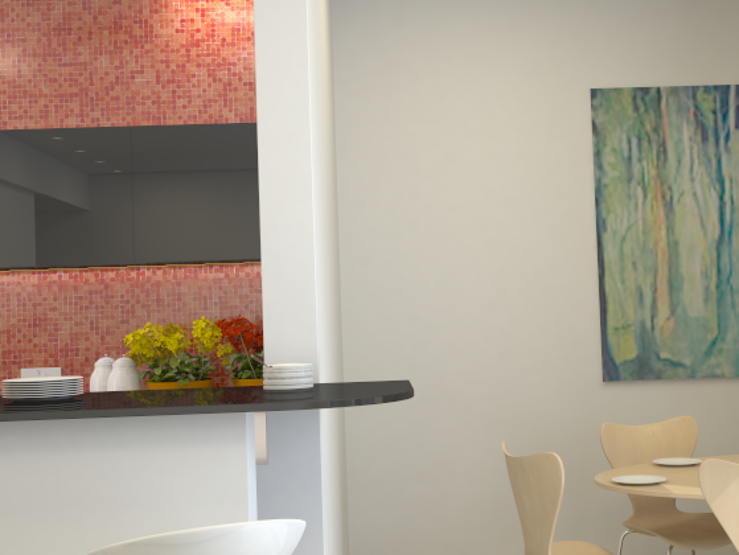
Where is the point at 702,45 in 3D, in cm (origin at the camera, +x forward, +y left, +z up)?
(598, -173, 120)

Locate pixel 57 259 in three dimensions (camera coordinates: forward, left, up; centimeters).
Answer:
(561, 147, 9)

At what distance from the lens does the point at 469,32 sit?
5.99 meters

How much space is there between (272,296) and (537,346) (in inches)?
108

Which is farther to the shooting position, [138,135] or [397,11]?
[397,11]

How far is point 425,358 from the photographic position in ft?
19.5

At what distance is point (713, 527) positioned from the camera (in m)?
4.97

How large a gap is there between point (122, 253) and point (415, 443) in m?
1.73

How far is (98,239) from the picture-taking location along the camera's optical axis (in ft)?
18.4

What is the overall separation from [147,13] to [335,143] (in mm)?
1187

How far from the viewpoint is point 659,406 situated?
592cm

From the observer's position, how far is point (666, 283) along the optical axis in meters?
5.92

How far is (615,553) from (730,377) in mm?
1068

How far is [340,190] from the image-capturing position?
5.97m

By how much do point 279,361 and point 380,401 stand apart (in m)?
0.71

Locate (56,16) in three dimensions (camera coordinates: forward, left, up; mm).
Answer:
(6005, 1590, 1328)

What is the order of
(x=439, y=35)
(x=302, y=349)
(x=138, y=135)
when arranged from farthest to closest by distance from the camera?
(x=439, y=35), (x=138, y=135), (x=302, y=349)

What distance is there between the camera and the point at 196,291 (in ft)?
19.5

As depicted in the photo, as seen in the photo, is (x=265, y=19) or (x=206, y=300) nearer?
(x=265, y=19)

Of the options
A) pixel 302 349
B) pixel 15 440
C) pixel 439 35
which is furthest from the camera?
pixel 439 35

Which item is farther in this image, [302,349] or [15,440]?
[302,349]

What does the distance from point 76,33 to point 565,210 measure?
265 cm

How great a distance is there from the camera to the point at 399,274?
19.5 feet
